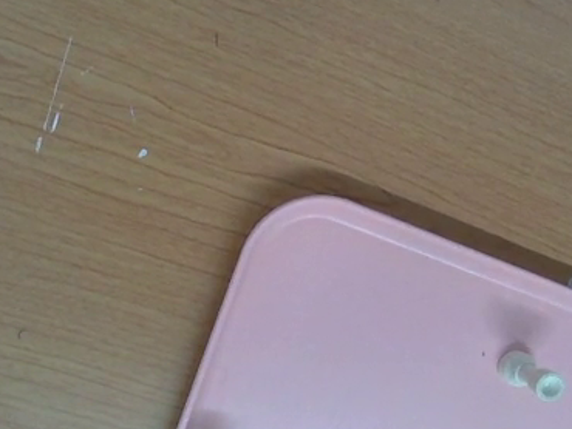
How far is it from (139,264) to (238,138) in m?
0.067

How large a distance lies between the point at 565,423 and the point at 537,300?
2.56 inches

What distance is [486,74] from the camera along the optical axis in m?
0.271

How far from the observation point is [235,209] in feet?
0.843

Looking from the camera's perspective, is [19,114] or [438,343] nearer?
[19,114]

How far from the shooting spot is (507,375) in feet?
0.899

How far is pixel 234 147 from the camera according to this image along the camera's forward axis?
0.256m

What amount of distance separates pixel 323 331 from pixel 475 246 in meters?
0.080

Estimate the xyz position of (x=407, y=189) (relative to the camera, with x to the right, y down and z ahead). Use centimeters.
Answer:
(5.4, -1.1, 26.8)

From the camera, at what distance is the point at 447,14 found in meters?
0.267

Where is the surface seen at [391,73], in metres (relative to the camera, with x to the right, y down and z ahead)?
(0.046, -0.060, 0.265)

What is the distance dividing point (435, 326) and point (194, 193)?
122mm

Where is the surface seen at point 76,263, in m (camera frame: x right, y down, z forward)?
(-0.086, 0.020, 0.248)

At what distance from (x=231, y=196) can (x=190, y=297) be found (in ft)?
0.150

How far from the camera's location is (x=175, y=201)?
0.830 feet

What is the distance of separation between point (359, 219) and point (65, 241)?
0.122 metres

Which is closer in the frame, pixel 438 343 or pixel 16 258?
pixel 16 258

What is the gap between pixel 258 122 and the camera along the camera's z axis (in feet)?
0.843

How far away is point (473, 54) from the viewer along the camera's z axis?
0.270 m

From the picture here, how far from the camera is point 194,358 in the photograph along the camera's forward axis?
0.257 metres
